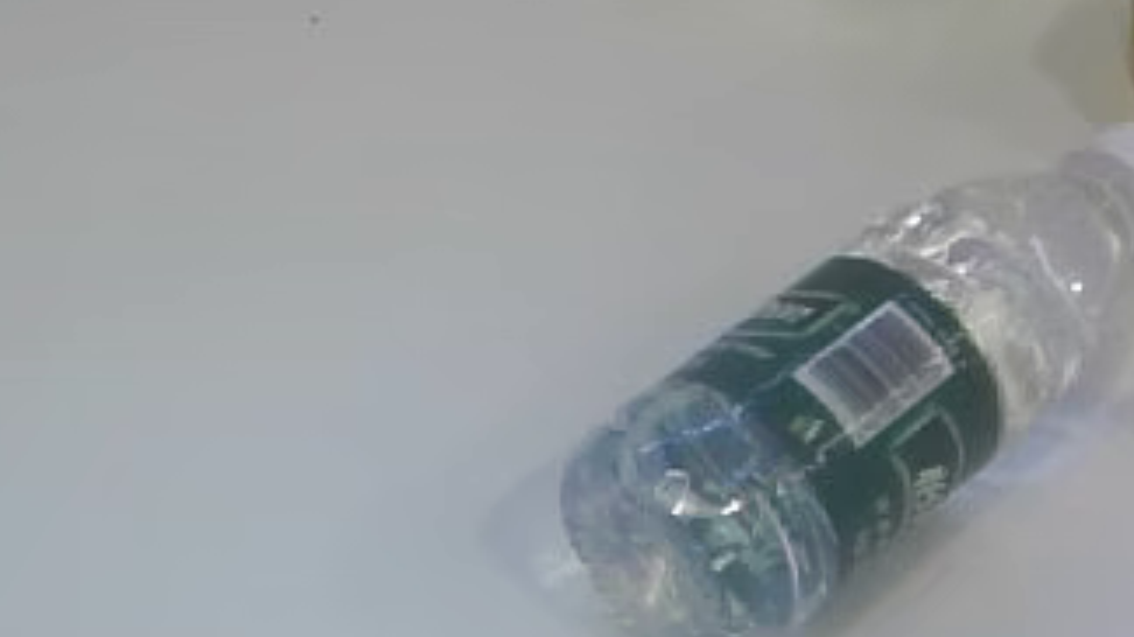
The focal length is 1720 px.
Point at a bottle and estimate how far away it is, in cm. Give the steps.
Pixel: (810, 432)
Opposite edges: (810, 274), (974, 475)
Span in the image = √((974 − 810)² + (475 − 274)²) = 259 px
Physical span ≈ 5.7 cm
Depth = focal length × physical span ÷ span in the image = 1720 × 5.7 ÷ 259 = 37.9 cm
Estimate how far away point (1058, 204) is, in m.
0.407
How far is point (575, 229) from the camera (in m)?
0.464
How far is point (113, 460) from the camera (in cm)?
41.9
